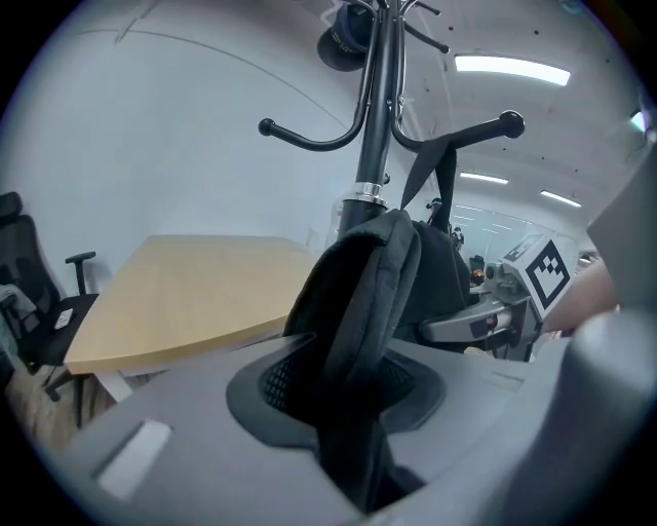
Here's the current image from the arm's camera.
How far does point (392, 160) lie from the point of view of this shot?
2.410 metres
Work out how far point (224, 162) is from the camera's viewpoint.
0.816 metres
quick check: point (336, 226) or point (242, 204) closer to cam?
point (242, 204)
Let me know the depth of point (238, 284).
0.390 metres
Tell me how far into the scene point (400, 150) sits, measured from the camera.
2.483 metres
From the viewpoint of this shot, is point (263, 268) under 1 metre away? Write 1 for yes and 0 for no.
1
